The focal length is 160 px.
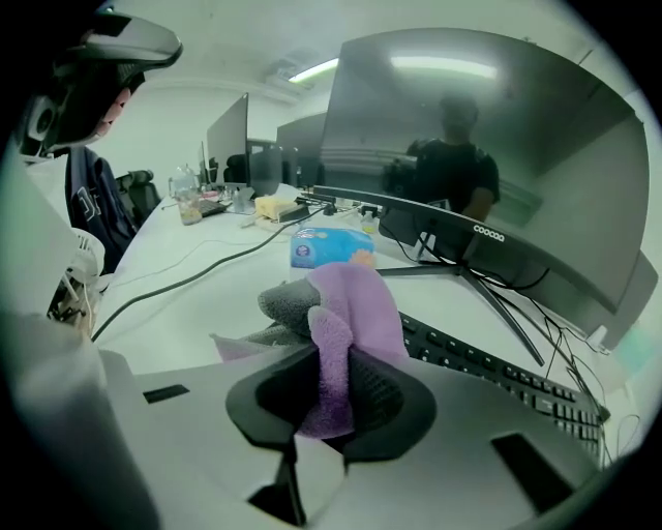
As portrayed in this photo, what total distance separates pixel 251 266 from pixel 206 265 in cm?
9.9

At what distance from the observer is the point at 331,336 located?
9.5 centimetres

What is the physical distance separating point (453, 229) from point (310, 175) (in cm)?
75.1

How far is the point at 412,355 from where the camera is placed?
11.5cm

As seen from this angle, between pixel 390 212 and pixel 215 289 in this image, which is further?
pixel 390 212

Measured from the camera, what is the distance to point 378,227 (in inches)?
17.68

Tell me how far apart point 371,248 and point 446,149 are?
0.189m

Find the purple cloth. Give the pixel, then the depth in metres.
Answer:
(348, 332), 0.097 metres

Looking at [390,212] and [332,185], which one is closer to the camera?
[332,185]

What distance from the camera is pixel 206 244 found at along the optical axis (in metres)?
0.325

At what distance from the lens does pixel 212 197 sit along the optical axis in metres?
1.005

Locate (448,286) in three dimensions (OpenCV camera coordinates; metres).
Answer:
(0.205, 0.033, 0.250)

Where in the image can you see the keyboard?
(497, 373)

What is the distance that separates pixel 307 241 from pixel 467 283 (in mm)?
316

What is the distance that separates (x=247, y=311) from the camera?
0.178 m

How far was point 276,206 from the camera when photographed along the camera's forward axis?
0.492 metres

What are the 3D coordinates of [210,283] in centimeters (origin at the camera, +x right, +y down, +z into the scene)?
(-20.0, 2.4, 21.2)

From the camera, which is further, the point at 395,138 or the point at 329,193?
the point at 329,193

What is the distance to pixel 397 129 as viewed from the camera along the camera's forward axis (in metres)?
0.187
